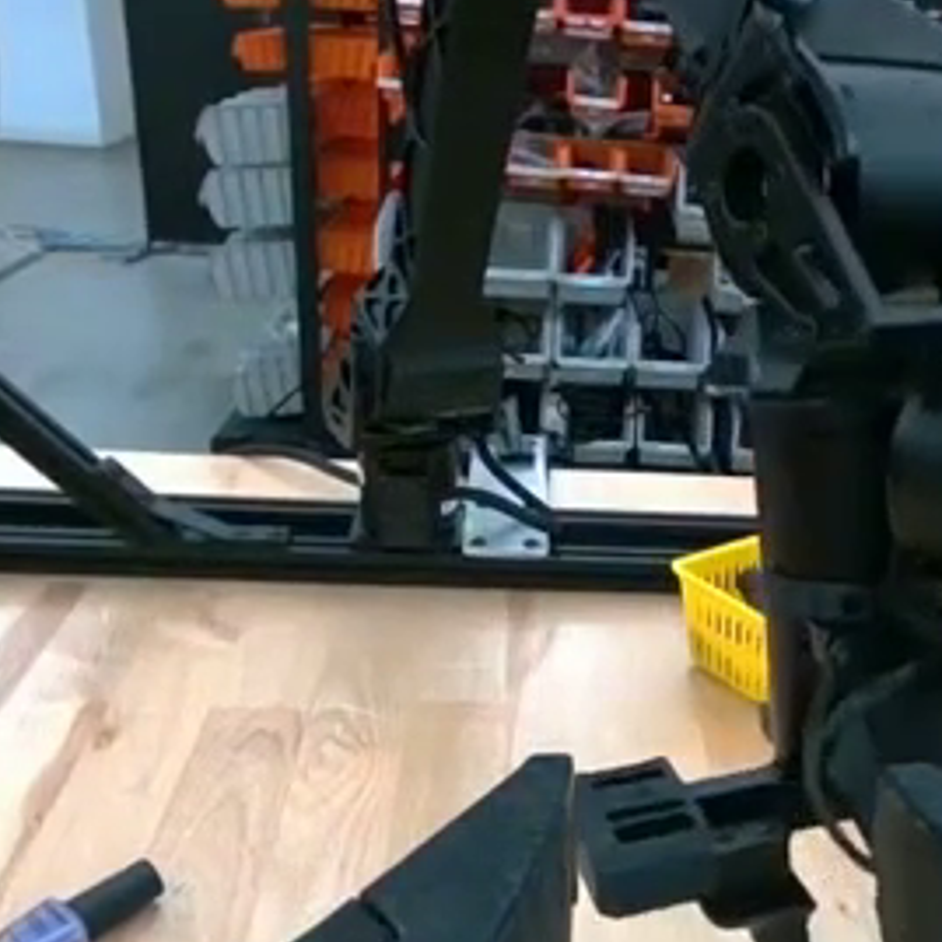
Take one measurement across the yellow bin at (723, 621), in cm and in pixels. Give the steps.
Actual size ~ 7.3 cm
Edges: (715, 547), (726, 683)
Size in pixels = sqrt((726 - 715)**2 + (683 - 547)**2) = 136 px
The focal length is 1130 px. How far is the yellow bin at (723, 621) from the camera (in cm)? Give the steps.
Depth = focal length * actual size / size in pixels = 1130 * 7.3 / 136 = 60.7 cm
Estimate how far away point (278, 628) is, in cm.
60.2
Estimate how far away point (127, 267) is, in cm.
414.7
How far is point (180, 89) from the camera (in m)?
3.71
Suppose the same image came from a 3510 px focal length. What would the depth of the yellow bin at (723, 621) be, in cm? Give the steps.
Depth = focal length * actual size / size in pixels = 3510 * 7.3 / 136 = 188.4 cm
